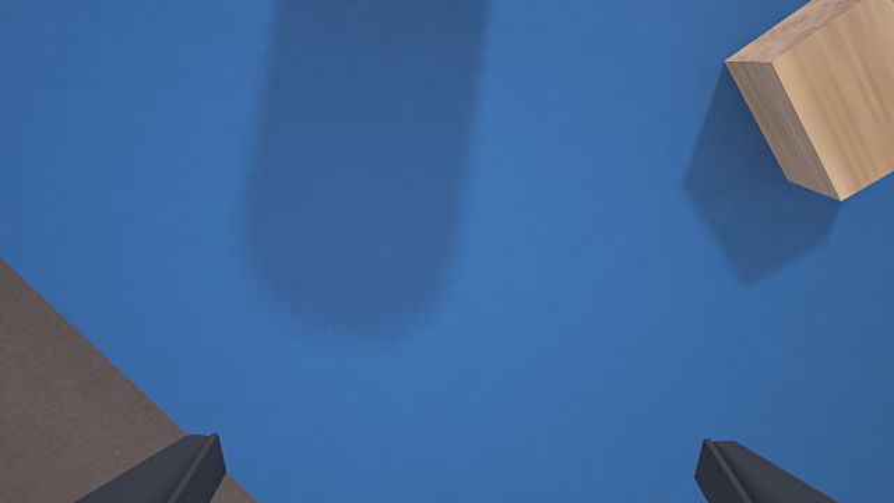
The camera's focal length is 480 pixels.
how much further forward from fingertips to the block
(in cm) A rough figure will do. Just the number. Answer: 9
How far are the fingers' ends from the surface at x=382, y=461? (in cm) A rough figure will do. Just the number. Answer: 18
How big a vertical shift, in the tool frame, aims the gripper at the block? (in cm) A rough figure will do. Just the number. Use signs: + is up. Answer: 6
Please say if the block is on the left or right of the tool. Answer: right
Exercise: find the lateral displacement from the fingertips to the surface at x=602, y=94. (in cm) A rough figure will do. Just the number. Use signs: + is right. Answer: 5
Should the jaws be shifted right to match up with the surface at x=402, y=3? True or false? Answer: false
